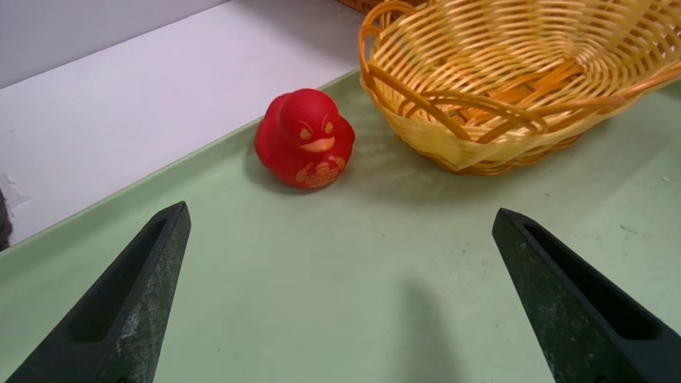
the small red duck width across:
4.4 centimetres
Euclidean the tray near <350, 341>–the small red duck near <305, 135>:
8.5 centimetres
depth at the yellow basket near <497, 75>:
21.7 centimetres
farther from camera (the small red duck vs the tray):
the small red duck
